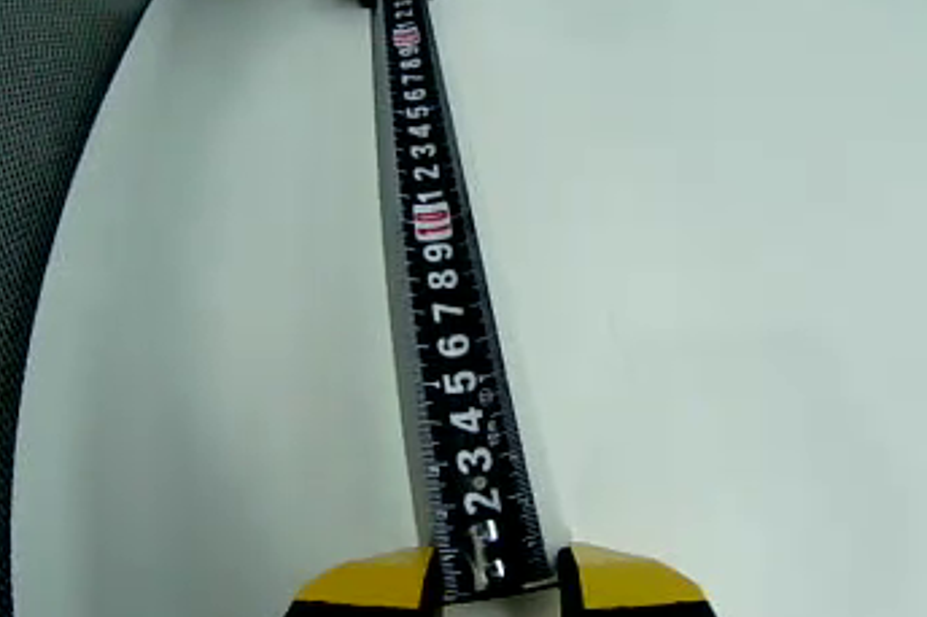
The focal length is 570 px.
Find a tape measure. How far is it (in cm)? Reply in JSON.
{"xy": [456, 408], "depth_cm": 13.8}
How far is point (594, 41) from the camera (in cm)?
22.9
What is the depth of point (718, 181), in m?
0.186
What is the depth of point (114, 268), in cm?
17.4
